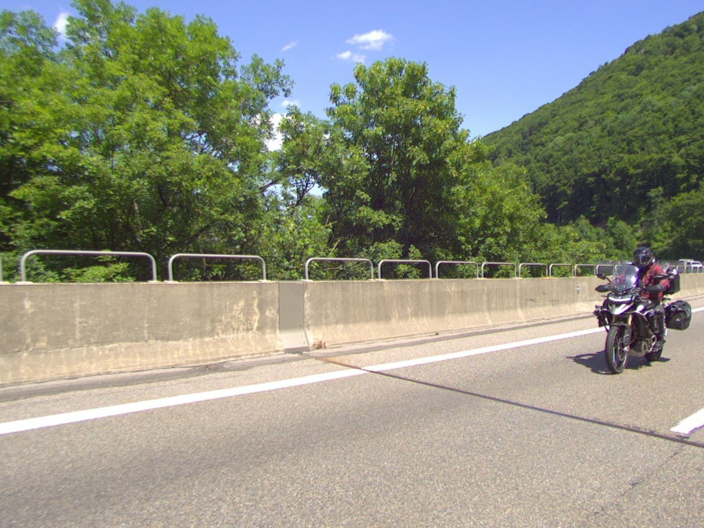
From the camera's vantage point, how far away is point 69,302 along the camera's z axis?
21.9 feet

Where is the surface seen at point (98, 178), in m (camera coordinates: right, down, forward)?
(-5.83, -1.88, 11.90)

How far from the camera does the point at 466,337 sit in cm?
1073

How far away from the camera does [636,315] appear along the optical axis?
7601 mm

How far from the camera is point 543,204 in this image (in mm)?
28875

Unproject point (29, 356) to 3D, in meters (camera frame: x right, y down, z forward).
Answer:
(-3.96, 1.09, 6.33)

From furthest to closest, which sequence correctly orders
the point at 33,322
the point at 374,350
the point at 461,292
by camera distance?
the point at 461,292, the point at 374,350, the point at 33,322

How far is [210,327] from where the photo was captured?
26.1ft

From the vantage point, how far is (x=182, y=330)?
761cm

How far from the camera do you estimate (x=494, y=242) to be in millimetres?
21512

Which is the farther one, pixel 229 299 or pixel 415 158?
pixel 415 158

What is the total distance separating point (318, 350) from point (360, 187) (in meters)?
11.6

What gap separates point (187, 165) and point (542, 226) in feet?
66.9

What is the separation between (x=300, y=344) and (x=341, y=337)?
962 mm

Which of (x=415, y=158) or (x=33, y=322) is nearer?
(x=33, y=322)

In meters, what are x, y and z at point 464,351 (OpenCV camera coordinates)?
(1.95, 1.46, 9.06)

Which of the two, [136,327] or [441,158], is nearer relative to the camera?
[136,327]

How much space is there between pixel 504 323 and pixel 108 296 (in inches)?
373

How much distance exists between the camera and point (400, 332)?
10.6 m

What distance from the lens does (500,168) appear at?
28.8 metres

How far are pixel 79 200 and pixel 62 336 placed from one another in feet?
19.3

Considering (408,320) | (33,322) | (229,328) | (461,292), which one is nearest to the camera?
(33,322)

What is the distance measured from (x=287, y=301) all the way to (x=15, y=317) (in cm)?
397
